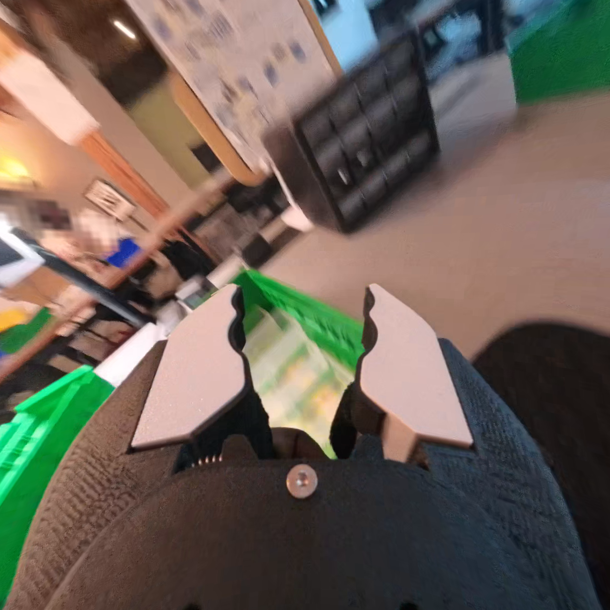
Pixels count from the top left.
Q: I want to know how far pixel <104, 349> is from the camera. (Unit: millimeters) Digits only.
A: 2269
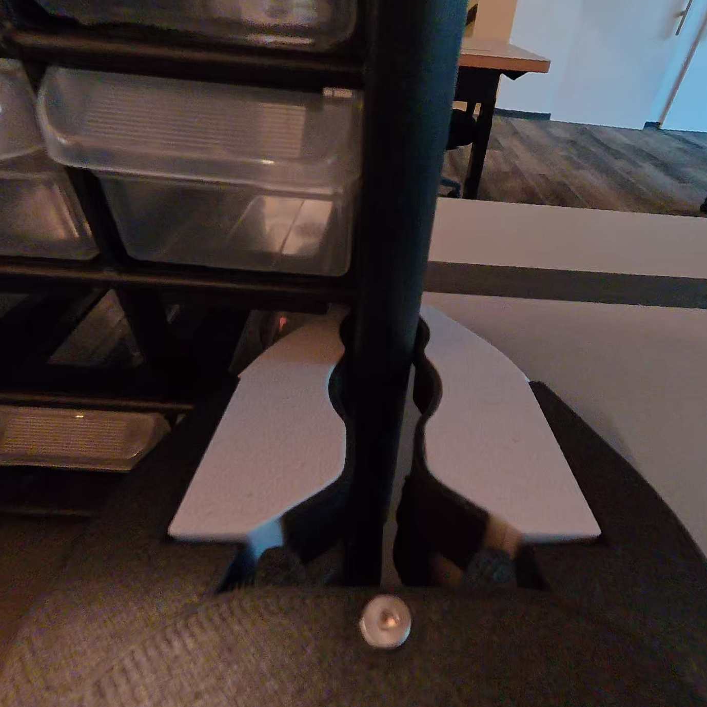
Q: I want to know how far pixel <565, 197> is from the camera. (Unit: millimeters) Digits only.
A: 2362
